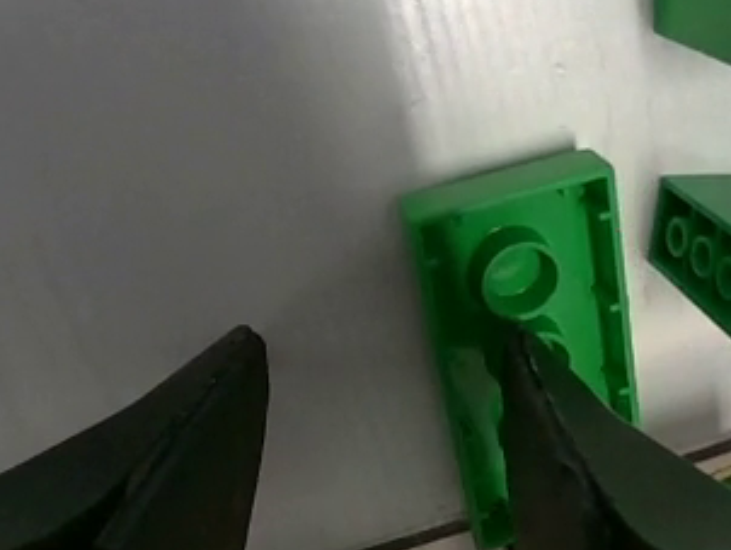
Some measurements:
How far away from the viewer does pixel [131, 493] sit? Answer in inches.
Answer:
Estimated at 3in.
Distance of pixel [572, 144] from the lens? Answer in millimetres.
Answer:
Close to 148mm.
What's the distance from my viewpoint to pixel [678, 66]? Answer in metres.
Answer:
Maybe 0.15m.
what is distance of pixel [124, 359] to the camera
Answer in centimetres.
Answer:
I'd say 15cm.
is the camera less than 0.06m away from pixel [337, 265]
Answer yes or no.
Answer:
No.
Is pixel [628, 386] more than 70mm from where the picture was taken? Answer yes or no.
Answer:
Yes.
